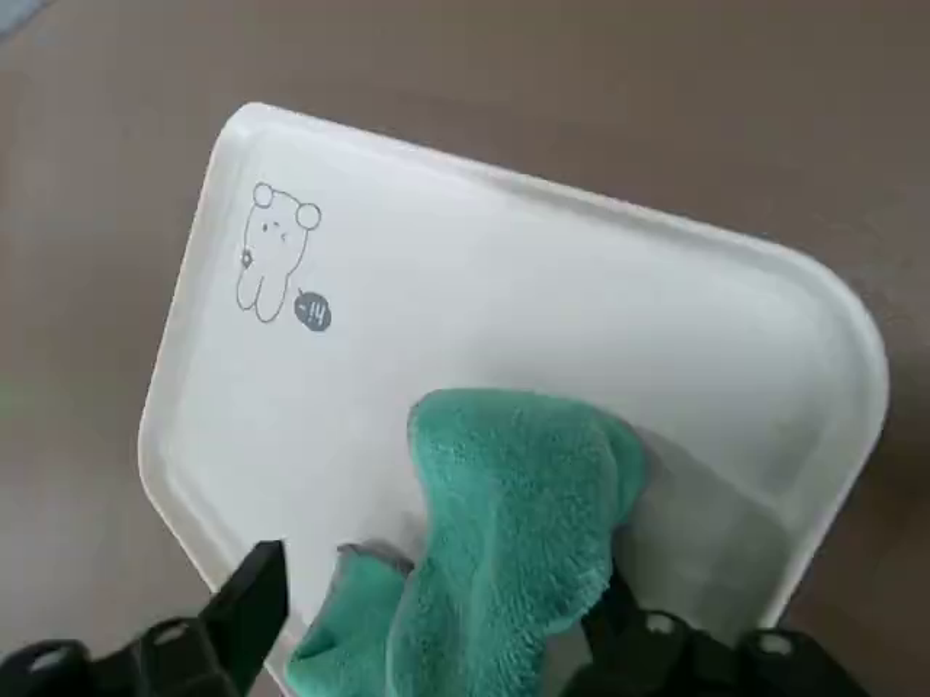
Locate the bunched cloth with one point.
[510, 537]
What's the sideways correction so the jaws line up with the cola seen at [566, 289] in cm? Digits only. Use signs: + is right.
can't see any cola
